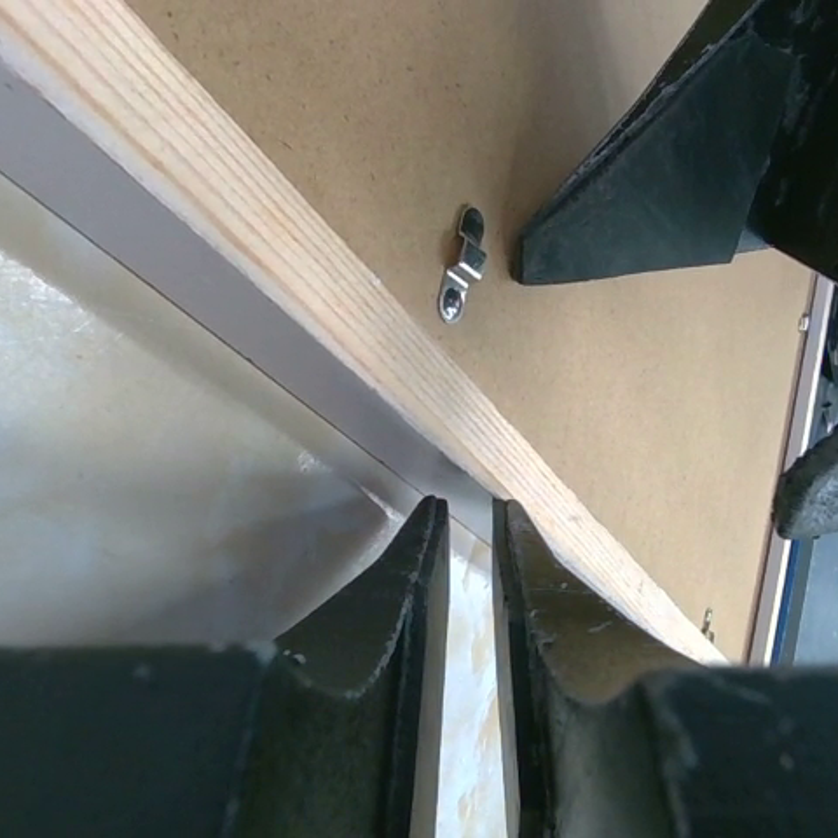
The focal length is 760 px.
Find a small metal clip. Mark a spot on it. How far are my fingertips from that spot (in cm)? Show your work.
Where the fingertips would meet: pixel (469, 517), depth ≈ 14.9 cm
Small metal clip: pixel (465, 271), depth ≈ 14.5 cm
Ahead = object depth - fingertip depth = 14.5 - 14.9 = -0.4 cm
Right of the fingertips ≈ -0.1 cm
Down from the fingertips ≈ -4.8 cm
Distance = sqrt(ahead^2 + right^2 + down^2) = sqrt((-0.4)^2 + (-0.1)^2 + (-4.8)^2) = 4.8 cm
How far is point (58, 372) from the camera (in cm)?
9.4
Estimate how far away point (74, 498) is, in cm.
9.7
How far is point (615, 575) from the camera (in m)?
0.202
